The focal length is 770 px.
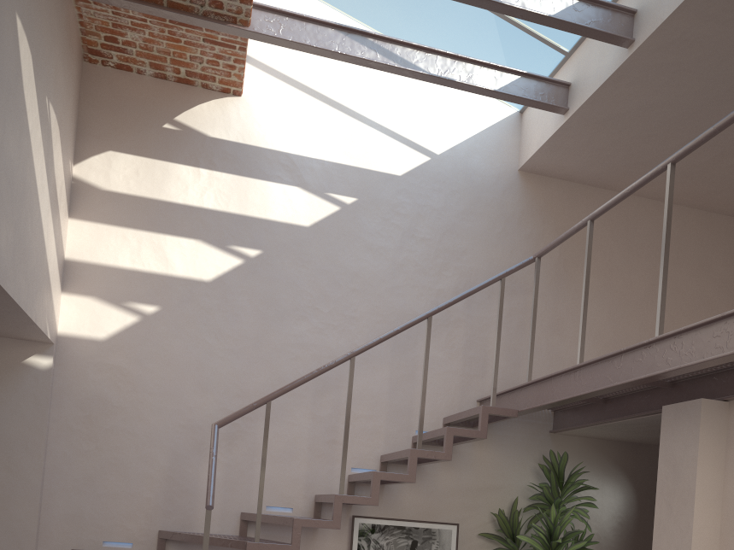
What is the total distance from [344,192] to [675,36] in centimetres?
268

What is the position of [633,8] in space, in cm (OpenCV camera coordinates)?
(172, -166, 554)

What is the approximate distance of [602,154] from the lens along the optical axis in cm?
669

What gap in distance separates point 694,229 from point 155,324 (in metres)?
4.88

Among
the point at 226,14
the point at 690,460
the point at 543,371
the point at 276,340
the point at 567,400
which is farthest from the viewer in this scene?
the point at 543,371

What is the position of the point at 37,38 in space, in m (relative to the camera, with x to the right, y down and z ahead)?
(-1.83, -1.25, 5.01)

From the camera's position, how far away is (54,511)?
5575 millimetres

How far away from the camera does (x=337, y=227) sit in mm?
6634

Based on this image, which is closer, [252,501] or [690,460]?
[690,460]

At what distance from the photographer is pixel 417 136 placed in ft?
23.0

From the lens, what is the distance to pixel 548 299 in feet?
22.6

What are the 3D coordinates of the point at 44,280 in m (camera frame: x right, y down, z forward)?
(-2.11, 0.06, 5.43)

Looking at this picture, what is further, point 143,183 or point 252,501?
point 143,183

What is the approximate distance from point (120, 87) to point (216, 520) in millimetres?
3326

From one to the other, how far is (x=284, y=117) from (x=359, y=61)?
0.99m

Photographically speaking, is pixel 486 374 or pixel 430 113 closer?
pixel 486 374

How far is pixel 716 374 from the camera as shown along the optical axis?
179 inches

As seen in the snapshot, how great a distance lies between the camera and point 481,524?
6213 millimetres

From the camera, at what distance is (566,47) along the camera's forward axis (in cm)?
638

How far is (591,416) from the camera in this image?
5.94m

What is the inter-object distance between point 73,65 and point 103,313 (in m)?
1.69

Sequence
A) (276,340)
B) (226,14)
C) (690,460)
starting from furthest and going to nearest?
(276,340)
(226,14)
(690,460)

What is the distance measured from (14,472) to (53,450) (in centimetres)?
30
